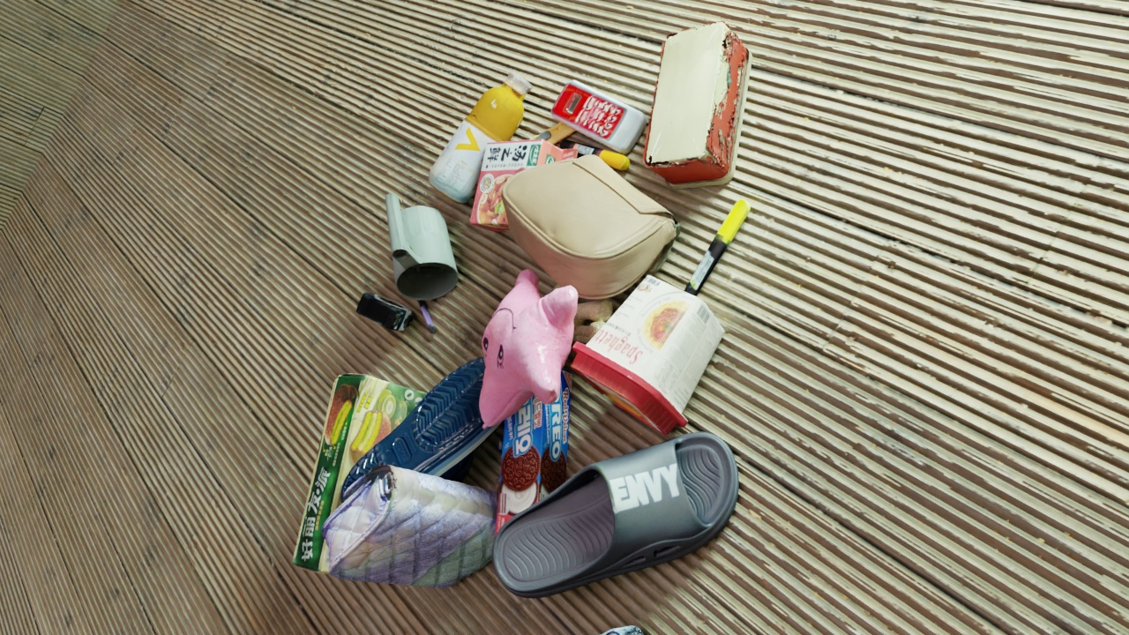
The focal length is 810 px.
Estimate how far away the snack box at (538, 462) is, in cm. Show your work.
Endpoints: (565, 372), (496, 531)
Real span ~ 19.4 cm
Apparent span = sqrt((565 - 496)**2 + (531 - 372)**2) = 173 px
Depth = focal length * real span / apparent span = 810 * 19.4 / 173 = 90.8 cm
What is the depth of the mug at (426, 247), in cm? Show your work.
Endpoints: (396, 194), (413, 299)
Real span ~ 14.3 cm
Apparent span = sqrt((413 - 396)**2 + (299 - 194)**2) = 106 px
Depth = focal length * real span / apparent span = 810 * 14.3 / 106 = 109.3 cm
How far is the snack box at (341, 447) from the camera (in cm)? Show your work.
Endpoints: (394, 382), (293, 562)
Real span ~ 25.8 cm
Apparent span = sqrt((394 - 293)**2 + (562 - 382)**2) = 206 px
Depth = focal length * real span / apparent span = 810 * 25.8 / 206 = 101.4 cm
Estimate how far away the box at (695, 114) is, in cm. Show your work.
Endpoints: (716, 22), (687, 186)
Real span ~ 18.4 cm
Apparent span = sqrt((716 - 687)**2 + (186 - 22)**2) = 167 px
Depth = focal length * real span / apparent span = 810 * 18.4 / 167 = 89.2 cm
